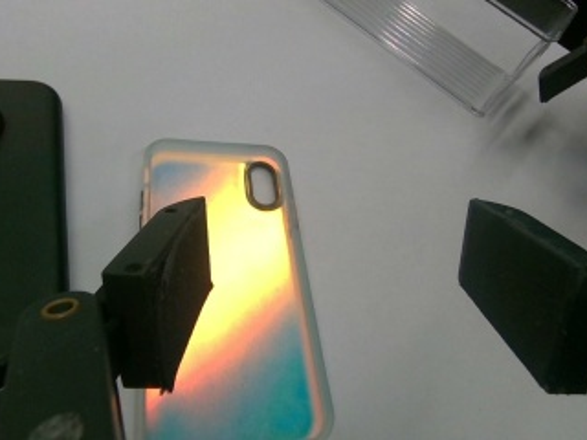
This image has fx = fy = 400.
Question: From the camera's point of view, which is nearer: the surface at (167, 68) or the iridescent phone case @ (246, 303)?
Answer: The iridescent phone case @ (246, 303)

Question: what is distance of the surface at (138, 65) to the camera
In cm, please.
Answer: Approximately 23.8 centimeters

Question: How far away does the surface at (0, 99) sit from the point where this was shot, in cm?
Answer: Approximately 18.6 centimeters

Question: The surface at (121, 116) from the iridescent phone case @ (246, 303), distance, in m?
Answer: Approximately 0.123 meters

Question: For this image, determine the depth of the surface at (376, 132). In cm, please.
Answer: Approximately 27.3 centimeters

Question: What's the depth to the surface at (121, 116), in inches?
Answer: Approximately 8.5 inches

